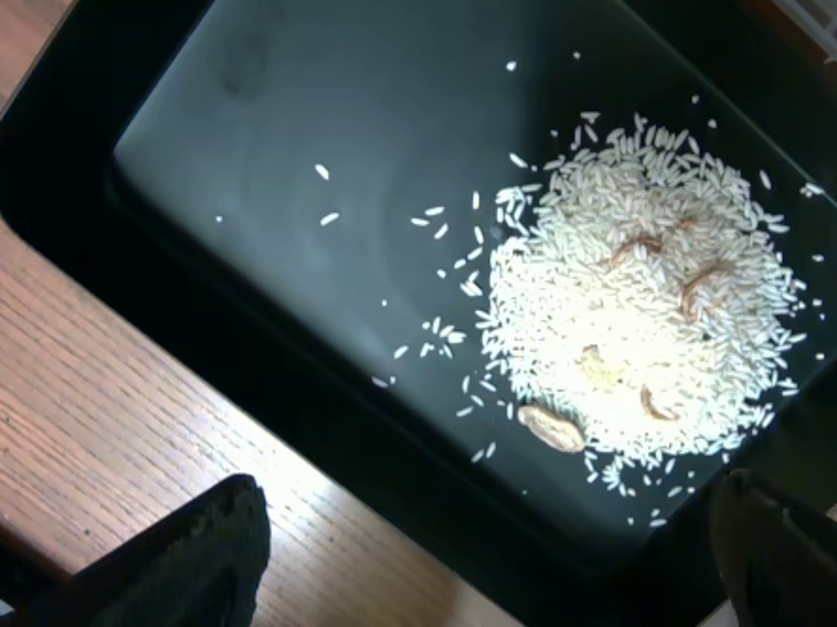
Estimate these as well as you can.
Q1. Report the horizontal and vertical correction that brings the gripper in line with the black tray near (x=106, y=121). (Unit: cm)
A1. 12.9 to the left, 3.3 up

Q2. I want to know the distance between the gripper fingertips and the rice scraps near (x=641, y=317). (Unit: cm)
A2. 13.3

Q3. Please estimate how far the black tray near (x=106, y=121) lies ahead of the gripper tips along its pointing axis. (Unit: cm)
A3. 14.0

